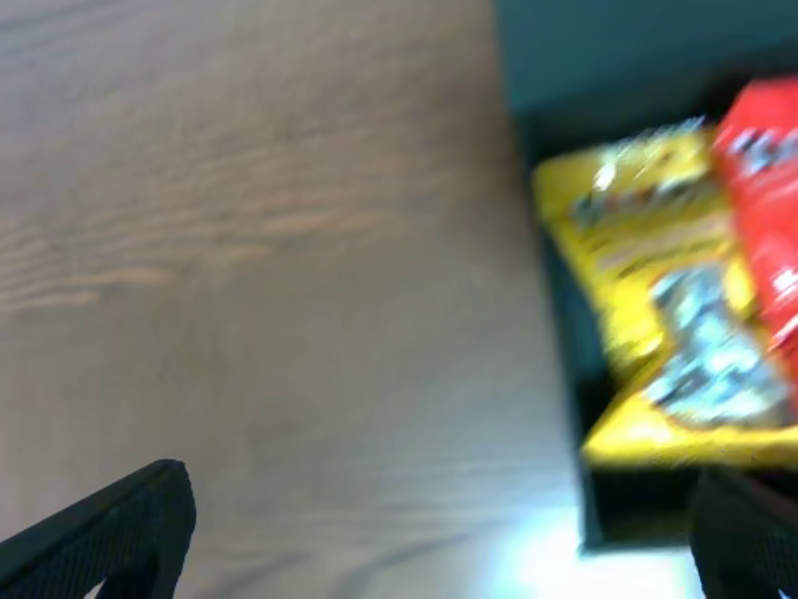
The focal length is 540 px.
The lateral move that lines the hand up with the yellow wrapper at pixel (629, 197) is 9 cm right.
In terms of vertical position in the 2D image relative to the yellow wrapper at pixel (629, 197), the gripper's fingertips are further down.
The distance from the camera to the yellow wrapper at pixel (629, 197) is 25 cm.
